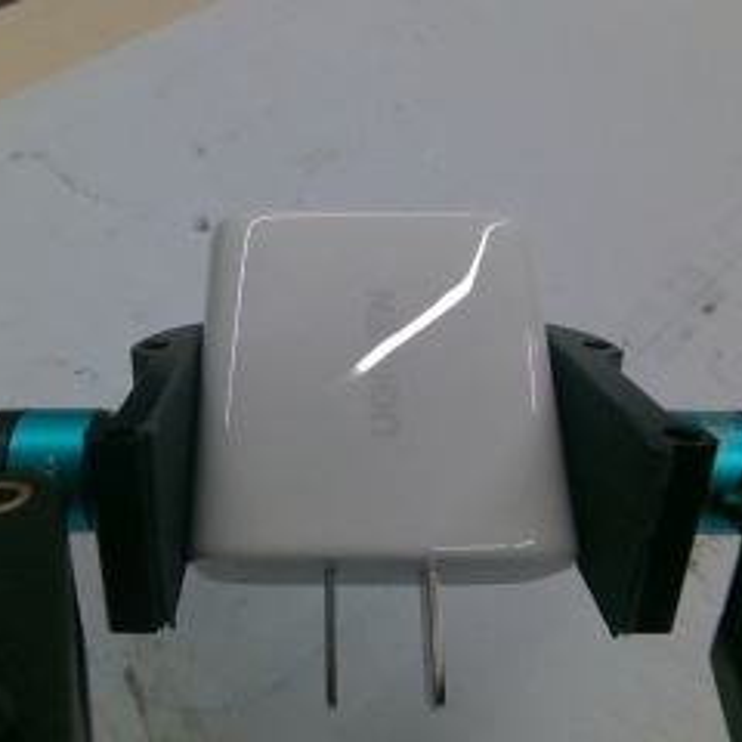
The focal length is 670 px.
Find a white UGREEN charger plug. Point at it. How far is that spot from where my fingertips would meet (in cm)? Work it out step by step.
Where the fingertips would meet: pixel (366, 415), depth ≈ 11.4 cm
White UGREEN charger plug: pixel (384, 459), depth ≈ 9.0 cm
Ahead = object depth − fingertip depth = 9.0 − 11.4 = -2.4 cm
Right of the fingertips ≈ 0.0 cm
Down from the fingertips ≈ 0.4 cm
Distance = √(ahead² + right² + down²) = √((-2.4)² + 0.0² + 0.4²) = 2.4 cm
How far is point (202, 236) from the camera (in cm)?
20.3
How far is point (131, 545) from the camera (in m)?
0.078
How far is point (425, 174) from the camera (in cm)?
21.8
